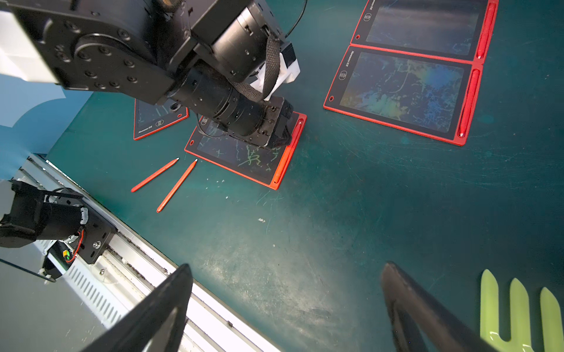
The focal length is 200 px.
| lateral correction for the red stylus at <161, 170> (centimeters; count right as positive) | -26 |
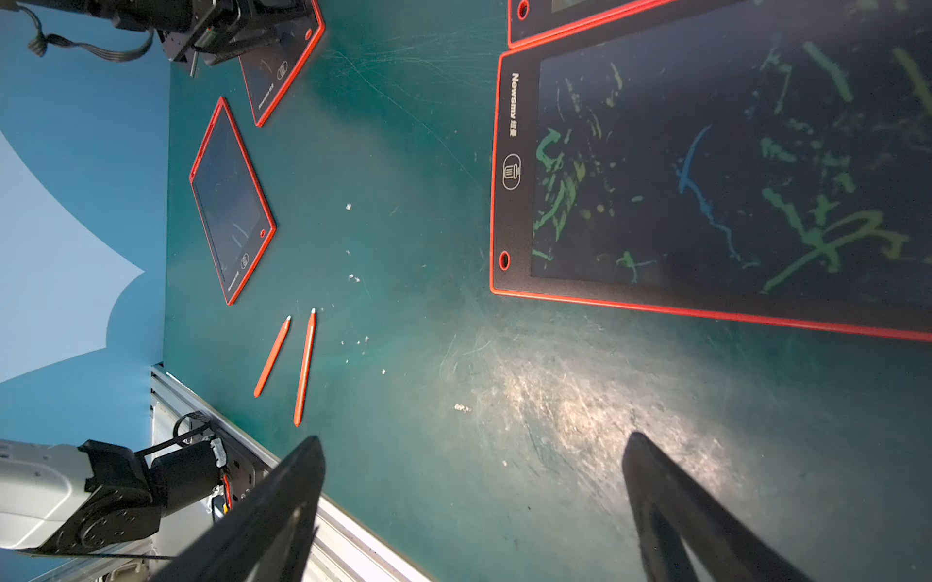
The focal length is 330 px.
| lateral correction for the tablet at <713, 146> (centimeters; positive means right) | +11 |
